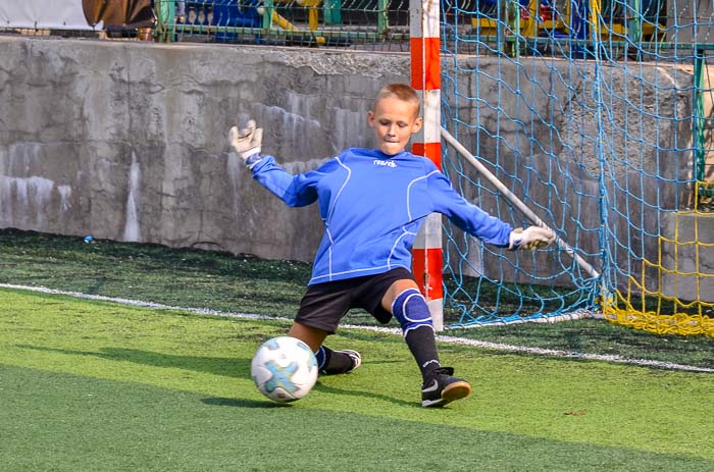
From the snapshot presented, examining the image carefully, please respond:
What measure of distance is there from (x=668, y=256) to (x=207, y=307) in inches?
105

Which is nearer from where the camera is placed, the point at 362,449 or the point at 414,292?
the point at 362,449

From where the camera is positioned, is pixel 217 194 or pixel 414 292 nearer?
pixel 414 292

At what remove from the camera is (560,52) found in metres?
16.9

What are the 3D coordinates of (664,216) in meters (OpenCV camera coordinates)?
(1.77, -0.11, 15.80)

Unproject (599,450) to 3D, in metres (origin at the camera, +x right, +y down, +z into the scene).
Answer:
(0.81, 0.71, 9.14)

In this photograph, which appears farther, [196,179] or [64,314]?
[196,179]

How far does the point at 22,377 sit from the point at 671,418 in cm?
285

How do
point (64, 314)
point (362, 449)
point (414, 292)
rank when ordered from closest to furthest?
point (362, 449) < point (414, 292) < point (64, 314)

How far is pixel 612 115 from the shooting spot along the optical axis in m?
16.3

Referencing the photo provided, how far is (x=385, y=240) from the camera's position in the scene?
435 inches

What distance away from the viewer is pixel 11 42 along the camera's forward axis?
21869 millimetres

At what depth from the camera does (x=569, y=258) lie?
54.7 feet

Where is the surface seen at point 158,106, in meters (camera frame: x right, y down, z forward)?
(-1.48, -0.96, 20.39)

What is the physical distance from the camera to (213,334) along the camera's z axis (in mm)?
13784

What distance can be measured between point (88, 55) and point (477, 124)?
4729mm

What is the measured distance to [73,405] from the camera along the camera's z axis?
1043 cm

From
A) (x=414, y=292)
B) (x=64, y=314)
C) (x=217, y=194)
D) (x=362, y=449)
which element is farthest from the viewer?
(x=217, y=194)

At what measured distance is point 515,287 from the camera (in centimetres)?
1699

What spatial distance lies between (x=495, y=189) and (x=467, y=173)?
0.93ft

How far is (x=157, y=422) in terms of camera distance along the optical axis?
9.85 meters

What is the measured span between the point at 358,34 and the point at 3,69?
378cm

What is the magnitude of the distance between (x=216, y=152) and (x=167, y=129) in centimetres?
60
